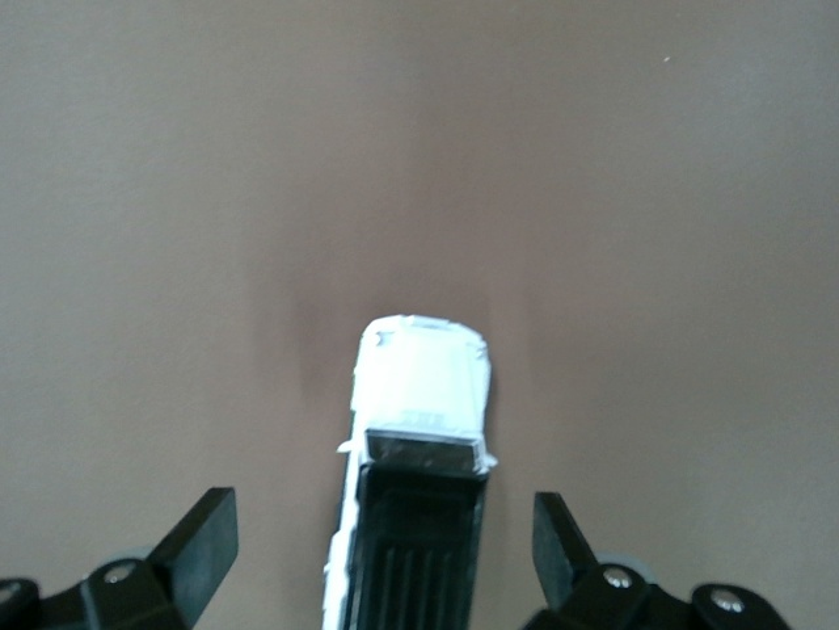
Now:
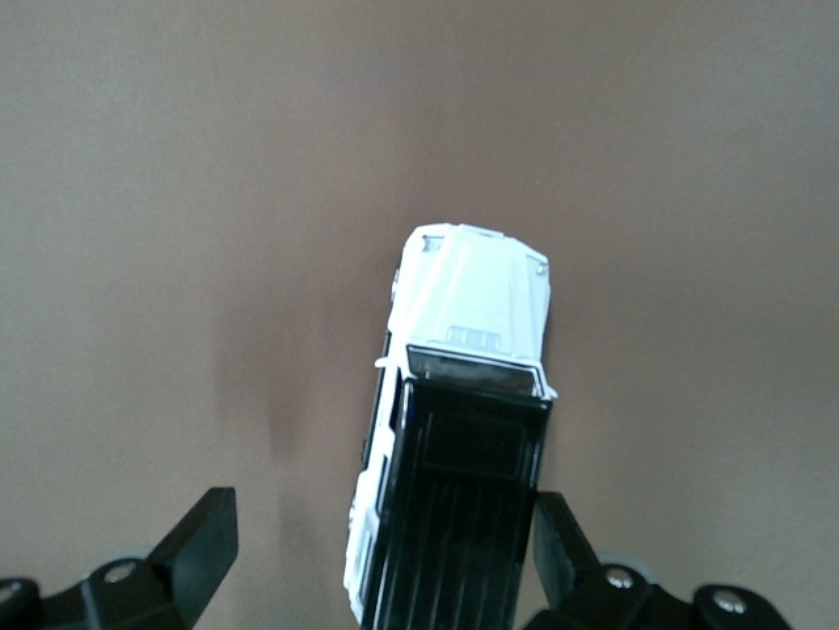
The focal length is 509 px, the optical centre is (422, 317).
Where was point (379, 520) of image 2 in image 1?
[348, 581]
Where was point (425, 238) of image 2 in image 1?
[378, 334]
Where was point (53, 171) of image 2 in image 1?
[54, 285]
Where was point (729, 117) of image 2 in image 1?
[646, 198]
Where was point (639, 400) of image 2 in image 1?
[578, 452]
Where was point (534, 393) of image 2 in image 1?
[474, 465]
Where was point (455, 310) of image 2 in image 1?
[406, 396]
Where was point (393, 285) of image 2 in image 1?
[355, 369]
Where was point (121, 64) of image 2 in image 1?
[110, 189]
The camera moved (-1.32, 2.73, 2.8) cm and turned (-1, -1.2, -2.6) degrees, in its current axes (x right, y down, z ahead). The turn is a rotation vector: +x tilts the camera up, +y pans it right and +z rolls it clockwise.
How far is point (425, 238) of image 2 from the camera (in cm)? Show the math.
Same point in image 1: (378, 334)
Lens distortion: small
With the camera's turn undone = (378, 334) rotated by (1, 1.2, 2.6) degrees = (388, 323)
Parallax in y = 323 - 238 = 85 px
Pixels from centre = 323 - 317 = 6 px
Depth = (focal length * move down - pixels from centre * move ahead) / parallax = (509 * 2.73 - 6 * 2.8) / 85 = (1389.57 - 16.8) / 85 = 1372.77 / 85 = 16.2 cm
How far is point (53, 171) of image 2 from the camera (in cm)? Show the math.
Same point in image 1: (54, 285)
Lens distortion: small
With the camera's turn undone = (54, 285) rotated by (1, 1.2, 2.6) degrees = (71, 260)
Parallax in y = 260 - 171 = 89 px
Pixels from centre = 260 - 317 = -57 px
Depth = (focal length * move down - pixels from centre * move ahead) / parallax = (509 * 2.73 - (-57) * 2.8) / 89 = (1389.57 - (-159.6)) / 89 = 1549.17 / 89 = 17.4 cm
